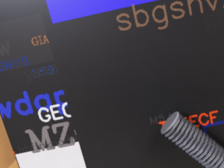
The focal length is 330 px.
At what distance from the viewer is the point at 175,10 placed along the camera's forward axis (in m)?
0.136

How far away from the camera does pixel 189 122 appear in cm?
13.6

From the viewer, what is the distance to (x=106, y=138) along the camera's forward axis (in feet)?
0.496

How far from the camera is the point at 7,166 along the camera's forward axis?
6.96 inches

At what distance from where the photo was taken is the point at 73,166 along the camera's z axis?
15.6 centimetres

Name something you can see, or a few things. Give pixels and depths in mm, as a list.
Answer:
- book (145,59): 141 mm
